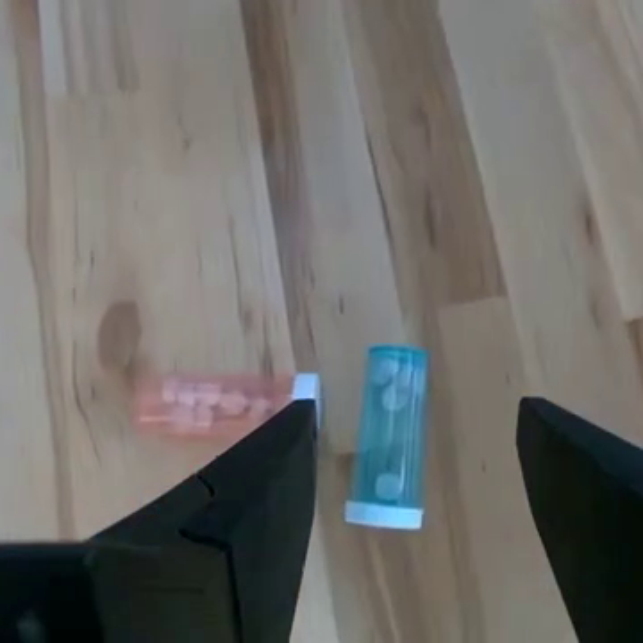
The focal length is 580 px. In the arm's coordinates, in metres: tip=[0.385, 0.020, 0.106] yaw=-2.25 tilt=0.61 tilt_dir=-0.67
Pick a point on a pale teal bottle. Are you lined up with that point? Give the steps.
Pale teal bottle: pixel (386, 499)
Spot straight below the gripper: (404, 441)
Offset right in the image ~ -0.006 m
Offset up in the image ~ -0.019 m
Image right, in the arm's axes = (cos(yaw), sin(yaw)) = (cos(-2.25), sin(-2.25)) = (-0.628, -0.778)
Image up, in the arm's axes = (-sin(yaw), cos(yaw)) = (0.778, -0.628)
Move = offset right * image right + offset up * image up = -0.006 * (-0.628, -0.778) + (-0.019) * (0.778, -0.628) = (-0.011, 0.017) m
Goal = tip + move = (0.385, 0.020) + (-0.011, 0.017) = (0.374, 0.037) m
Distance to move = sqrt((-0.011)**2 + 0.017**2) = 0.02025 m
Lined up (within 0.02 m)? 0.02025 >= 0.02, so no
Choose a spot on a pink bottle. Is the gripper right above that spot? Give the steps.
Pink bottle: pixel (188, 404)
Spot straight below the gripper: (404, 441)
Offset right in the image ~ -0.081 m
Offset up in the image ~ 0.014 m
Image right, in the arm's axes = (cos(yaw), sin(yaw)) = (cos(-2.25), sin(-2.25)) = (-0.628, -0.778)
Image up, in the arm's axes = (-sin(yaw), cos(yaw)) = (0.778, -0.628)
Move = offset right * image right + offset up * image up = -0.081 * (-0.628, -0.778) + 0.014 * (0.778, -0.628) = (0.062, 0.054) m
Goal = tip + move = (0.385, 0.020) + (0.062, 0.054) = (0.447, 0.074) m
Distance to move = sqrt(0.062**2 + 0.054**2) = 0.082 m
Lined up (within 0.02 m)? 0.082 >= 0.02, so no
